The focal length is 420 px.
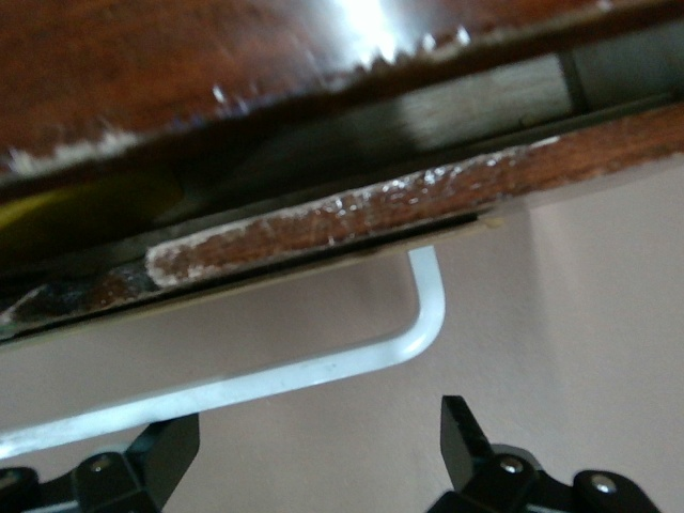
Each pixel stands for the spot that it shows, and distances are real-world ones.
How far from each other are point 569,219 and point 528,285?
1.97 inches

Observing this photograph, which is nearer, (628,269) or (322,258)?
(322,258)

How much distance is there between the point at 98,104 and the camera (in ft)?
0.210

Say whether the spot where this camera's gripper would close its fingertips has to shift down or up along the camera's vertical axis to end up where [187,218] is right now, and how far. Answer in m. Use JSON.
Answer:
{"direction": "up", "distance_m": 0.073}

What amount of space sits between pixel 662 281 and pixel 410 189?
0.255 meters

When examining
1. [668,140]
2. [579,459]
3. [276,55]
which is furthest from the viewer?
[579,459]

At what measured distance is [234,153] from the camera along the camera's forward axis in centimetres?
9.2

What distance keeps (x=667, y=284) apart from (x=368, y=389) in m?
0.200

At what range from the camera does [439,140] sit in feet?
0.312

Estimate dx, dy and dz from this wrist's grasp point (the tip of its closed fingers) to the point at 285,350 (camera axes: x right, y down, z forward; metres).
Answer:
(-0.029, -0.003, 0.110)

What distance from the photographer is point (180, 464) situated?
0.438ft

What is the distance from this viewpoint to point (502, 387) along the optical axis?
26.3cm

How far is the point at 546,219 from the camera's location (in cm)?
26.6

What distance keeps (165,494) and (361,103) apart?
0.122 m

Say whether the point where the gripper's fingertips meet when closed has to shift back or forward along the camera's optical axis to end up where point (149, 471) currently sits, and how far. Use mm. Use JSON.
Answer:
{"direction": "back", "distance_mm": 52}

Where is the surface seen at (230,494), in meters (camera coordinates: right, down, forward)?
(-0.076, 0.154, 0.271)

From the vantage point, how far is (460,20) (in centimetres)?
6.0

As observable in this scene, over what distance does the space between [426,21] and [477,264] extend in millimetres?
223

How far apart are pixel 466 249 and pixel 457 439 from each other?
0.530 feet

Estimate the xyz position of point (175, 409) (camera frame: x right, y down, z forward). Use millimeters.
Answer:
(-50, 44, 122)

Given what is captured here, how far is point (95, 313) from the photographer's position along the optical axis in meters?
0.101

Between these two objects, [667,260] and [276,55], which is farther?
[667,260]

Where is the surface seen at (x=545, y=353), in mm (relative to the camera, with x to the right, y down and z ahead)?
(127, 59, 262)

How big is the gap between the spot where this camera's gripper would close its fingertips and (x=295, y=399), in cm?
11.4

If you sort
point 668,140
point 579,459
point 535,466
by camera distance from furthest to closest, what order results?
point 579,459 → point 535,466 → point 668,140

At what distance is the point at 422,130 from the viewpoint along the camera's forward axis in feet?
0.307
